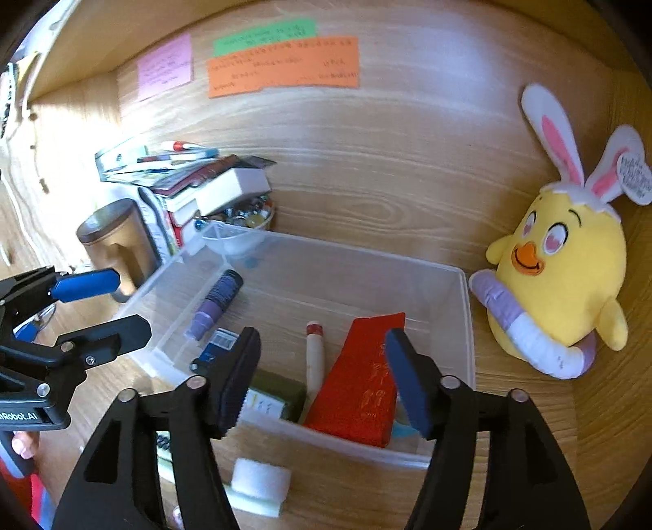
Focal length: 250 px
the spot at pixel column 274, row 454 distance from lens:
150 mm
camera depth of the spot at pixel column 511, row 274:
180 mm
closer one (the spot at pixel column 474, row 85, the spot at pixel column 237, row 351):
the spot at pixel column 237, row 351
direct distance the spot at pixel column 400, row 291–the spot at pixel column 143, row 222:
316 mm
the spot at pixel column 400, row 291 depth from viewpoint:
227 mm
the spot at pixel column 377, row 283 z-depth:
230 mm
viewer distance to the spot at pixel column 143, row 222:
261 mm
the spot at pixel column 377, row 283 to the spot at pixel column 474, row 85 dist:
235 mm
